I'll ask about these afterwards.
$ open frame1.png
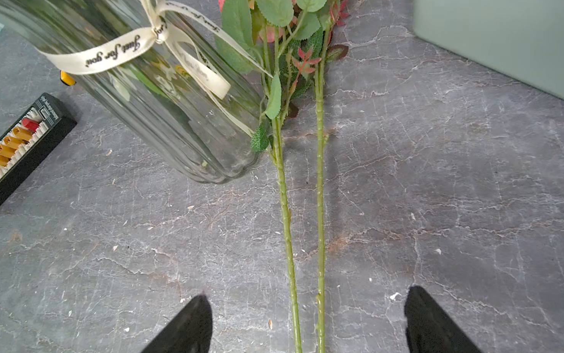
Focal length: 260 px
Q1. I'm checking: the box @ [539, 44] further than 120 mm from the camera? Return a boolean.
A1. true

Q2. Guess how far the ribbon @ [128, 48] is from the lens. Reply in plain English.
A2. 139 mm or so.

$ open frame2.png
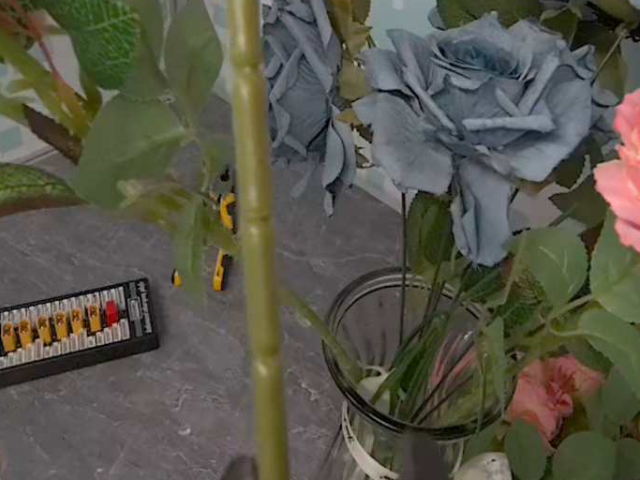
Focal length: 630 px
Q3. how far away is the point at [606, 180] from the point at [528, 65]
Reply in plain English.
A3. I'd say 77 mm.

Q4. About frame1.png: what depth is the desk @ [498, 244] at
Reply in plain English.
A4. I'd estimate 181 mm.

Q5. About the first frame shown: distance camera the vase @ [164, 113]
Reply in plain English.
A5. 185 mm, roughly.

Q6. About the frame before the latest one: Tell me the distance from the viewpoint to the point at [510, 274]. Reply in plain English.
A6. It's about 174 mm away.

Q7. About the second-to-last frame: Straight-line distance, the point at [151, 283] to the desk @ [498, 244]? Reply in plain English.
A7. Roughly 301 mm in a straight line.

